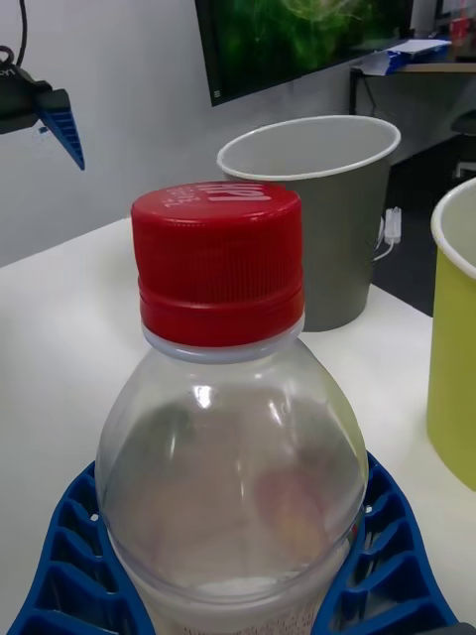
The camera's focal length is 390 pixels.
Distance of pixel <129, 339> from the lens? -> 0.60 m or so.
Distance of pixel <149, 74> from the lens? -> 1.59 m or so.
Distance of pixel <207, 11> from the lens? -> 1.28 m or so.
